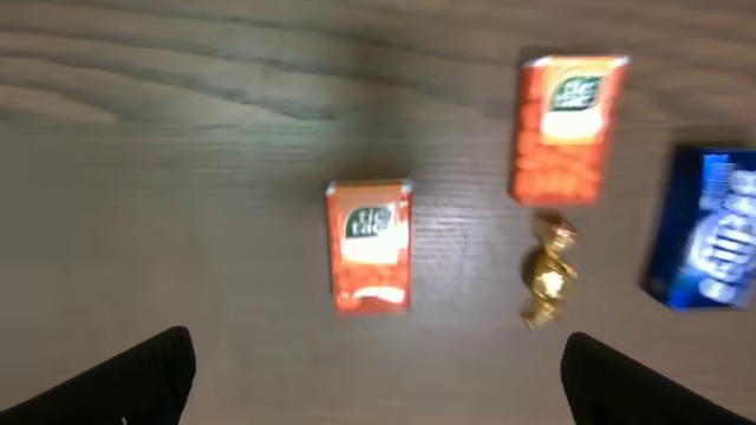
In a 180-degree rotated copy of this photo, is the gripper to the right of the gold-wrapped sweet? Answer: Yes
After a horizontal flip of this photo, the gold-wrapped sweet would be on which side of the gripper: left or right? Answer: Left
